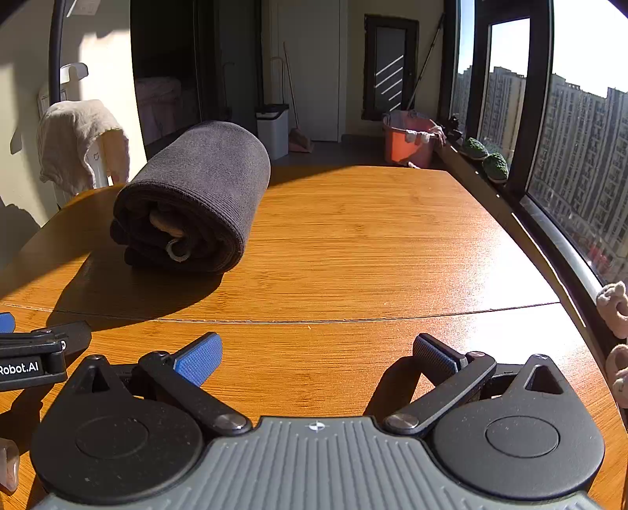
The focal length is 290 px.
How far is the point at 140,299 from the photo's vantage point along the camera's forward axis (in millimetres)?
182

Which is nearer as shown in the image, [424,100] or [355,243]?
[355,243]

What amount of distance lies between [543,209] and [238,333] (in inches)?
50.12

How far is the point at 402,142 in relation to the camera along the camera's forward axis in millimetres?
1739

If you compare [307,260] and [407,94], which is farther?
[407,94]

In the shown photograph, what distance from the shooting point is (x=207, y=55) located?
124.2cm

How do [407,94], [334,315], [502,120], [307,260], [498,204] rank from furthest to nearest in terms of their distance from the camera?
[407,94], [502,120], [498,204], [307,260], [334,315]

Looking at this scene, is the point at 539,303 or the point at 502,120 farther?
the point at 502,120

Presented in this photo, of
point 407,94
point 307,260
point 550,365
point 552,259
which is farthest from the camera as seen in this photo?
point 407,94

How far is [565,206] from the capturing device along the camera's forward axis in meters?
0.802

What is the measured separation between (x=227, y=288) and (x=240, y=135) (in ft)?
0.442

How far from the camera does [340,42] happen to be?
182.5 cm

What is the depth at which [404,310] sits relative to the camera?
0.583ft

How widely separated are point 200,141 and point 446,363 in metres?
0.223

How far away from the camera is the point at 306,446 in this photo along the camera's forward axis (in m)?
0.049

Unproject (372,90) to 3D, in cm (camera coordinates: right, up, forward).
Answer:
(45.1, 146.7, 208.5)

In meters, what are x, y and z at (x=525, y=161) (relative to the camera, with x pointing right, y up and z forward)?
(0.892, 0.452, 0.969)

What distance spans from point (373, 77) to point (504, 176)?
150.3cm

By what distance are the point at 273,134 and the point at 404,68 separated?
4.052ft

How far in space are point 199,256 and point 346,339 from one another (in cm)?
11.1

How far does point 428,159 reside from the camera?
1804mm

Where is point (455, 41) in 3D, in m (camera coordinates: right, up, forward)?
(1.095, 1.794, 1.612)

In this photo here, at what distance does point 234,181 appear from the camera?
7.41 inches
